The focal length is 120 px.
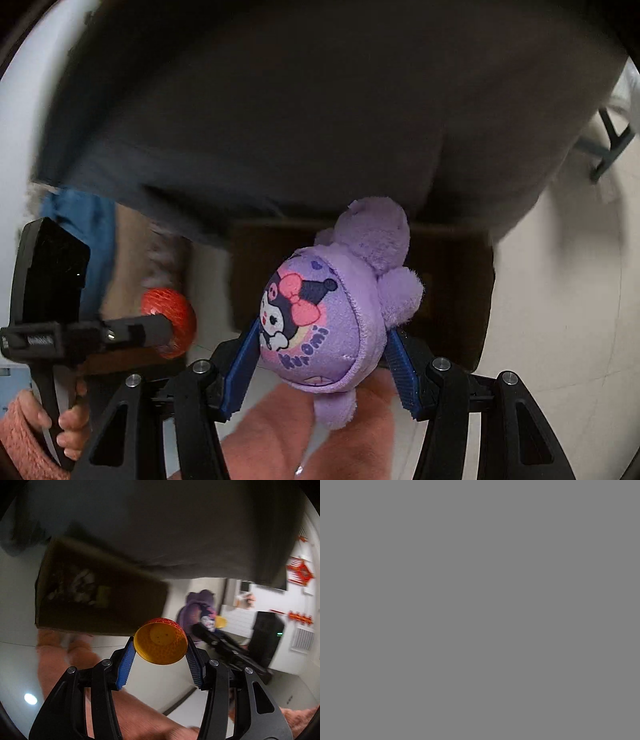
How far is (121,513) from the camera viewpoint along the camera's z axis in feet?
0.36

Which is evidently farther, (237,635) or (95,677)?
(237,635)

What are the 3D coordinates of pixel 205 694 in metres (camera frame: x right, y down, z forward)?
(1.083, 2.043, 2.338)

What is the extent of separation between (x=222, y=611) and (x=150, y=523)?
262.3 cm

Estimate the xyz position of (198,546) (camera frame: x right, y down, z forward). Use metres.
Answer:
(0.056, -0.095, 0.161)

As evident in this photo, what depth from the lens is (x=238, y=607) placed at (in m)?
2.15

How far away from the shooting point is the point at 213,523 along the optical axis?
0.10 metres

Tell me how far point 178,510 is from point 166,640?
142 mm

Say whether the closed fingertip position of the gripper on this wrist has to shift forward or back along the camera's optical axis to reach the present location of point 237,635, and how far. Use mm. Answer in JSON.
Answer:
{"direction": "forward", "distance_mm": 1973}

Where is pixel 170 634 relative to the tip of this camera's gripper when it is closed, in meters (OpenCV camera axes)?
(0.011, -0.007, 0.004)

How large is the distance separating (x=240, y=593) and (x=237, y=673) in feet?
8.70

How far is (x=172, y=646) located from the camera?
0.435ft

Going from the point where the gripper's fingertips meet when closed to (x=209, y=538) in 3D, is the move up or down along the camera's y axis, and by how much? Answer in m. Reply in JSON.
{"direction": "up", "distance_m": 0.127}

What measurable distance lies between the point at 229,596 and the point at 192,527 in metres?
2.61

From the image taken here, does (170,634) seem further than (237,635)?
No

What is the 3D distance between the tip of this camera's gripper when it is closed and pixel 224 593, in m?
2.68

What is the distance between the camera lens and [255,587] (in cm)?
194.5

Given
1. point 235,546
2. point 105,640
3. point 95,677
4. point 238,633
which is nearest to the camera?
point 95,677

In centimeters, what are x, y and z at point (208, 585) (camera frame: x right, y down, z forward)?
(72.0, -36.7, 175.4)

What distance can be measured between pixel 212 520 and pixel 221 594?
259.5 centimetres

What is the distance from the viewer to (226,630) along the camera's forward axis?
89.56 inches

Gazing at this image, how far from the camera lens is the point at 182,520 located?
10.9cm

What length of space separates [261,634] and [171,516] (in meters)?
0.21

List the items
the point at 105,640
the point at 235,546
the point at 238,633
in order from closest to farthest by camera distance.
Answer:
the point at 235,546 < the point at 105,640 < the point at 238,633

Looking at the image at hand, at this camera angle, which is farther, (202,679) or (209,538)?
(209,538)

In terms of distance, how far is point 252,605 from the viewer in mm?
1947

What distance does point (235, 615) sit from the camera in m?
2.16
